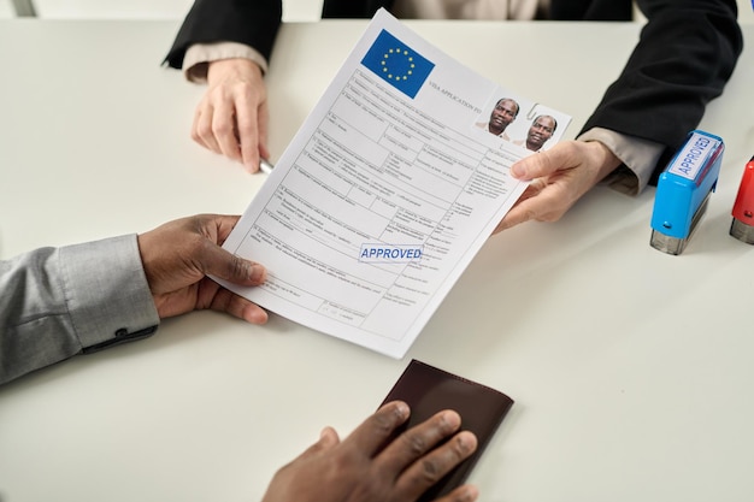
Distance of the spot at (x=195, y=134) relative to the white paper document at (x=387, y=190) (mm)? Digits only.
265
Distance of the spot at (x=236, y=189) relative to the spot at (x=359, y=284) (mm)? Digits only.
211
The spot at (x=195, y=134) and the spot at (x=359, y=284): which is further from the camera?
spot at (x=195, y=134)
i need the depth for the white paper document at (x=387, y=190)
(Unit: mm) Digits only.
1098
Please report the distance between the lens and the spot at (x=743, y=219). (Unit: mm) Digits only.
1091
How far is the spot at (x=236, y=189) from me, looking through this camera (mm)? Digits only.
1199
